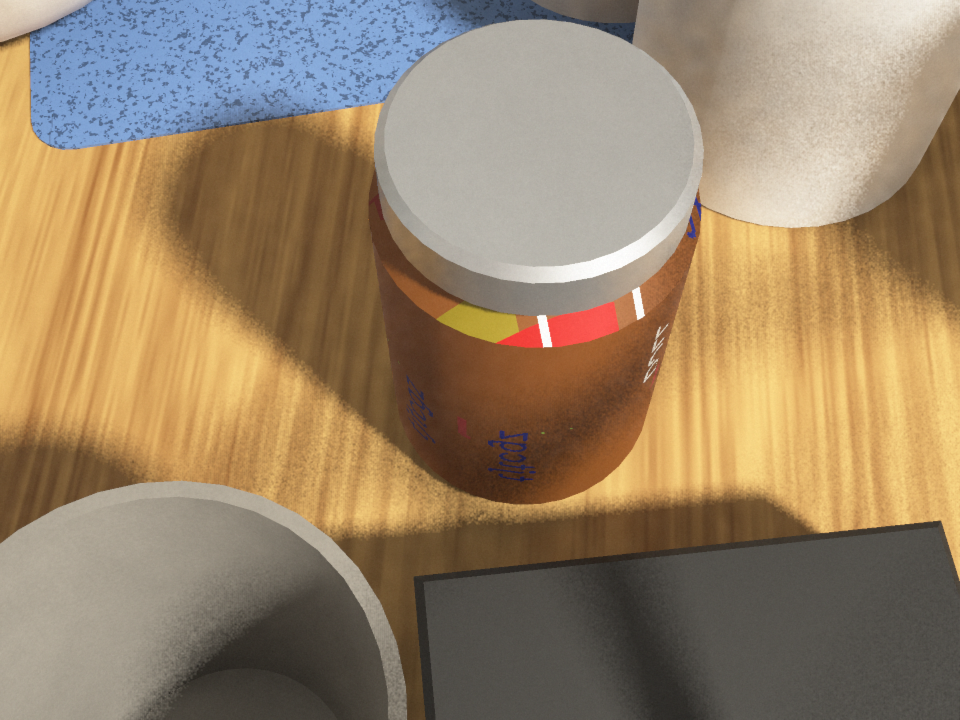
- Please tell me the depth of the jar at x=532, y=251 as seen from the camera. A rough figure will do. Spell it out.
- twenty centimetres
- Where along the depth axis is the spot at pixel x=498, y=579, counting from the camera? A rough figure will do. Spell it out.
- twenty-three centimetres
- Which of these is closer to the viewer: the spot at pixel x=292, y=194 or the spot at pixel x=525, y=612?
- the spot at pixel x=525, y=612
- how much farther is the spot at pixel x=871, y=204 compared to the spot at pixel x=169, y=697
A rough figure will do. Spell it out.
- six centimetres
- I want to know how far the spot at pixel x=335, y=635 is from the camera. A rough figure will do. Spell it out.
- twenty-two centimetres
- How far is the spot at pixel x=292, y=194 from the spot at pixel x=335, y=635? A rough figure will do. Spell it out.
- fifteen centimetres
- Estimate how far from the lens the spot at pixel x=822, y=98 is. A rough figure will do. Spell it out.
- twenty-eight centimetres
